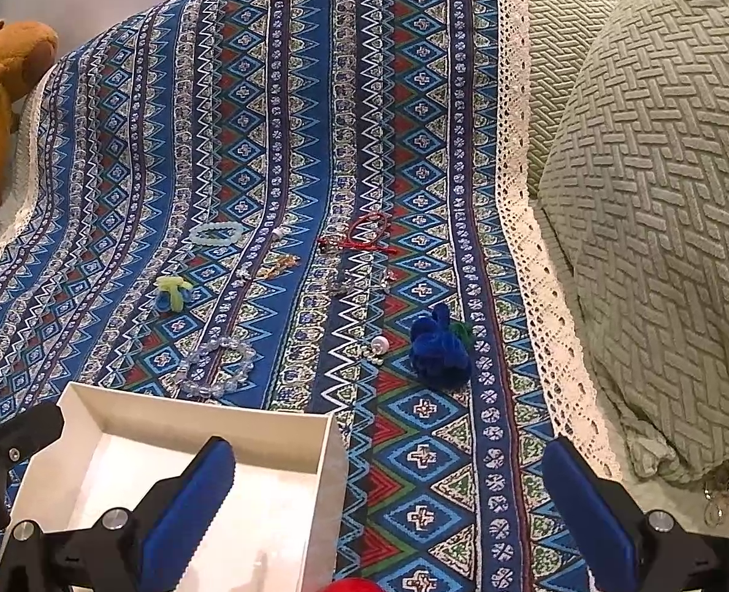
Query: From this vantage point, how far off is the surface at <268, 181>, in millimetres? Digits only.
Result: 418
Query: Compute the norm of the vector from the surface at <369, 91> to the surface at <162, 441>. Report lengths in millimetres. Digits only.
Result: 381
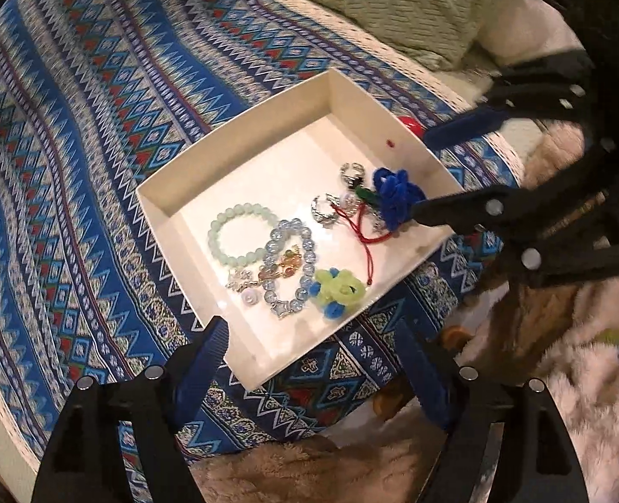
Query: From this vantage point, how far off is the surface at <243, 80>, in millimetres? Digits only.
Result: 259
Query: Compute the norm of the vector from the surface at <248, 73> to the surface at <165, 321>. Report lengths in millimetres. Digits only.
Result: 289
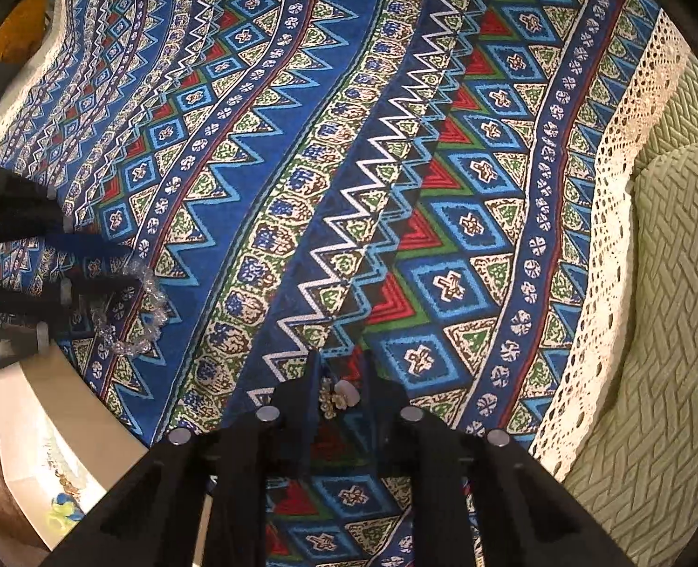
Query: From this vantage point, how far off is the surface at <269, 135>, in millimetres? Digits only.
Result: 146
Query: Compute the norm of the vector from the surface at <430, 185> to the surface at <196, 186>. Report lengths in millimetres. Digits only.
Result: 129
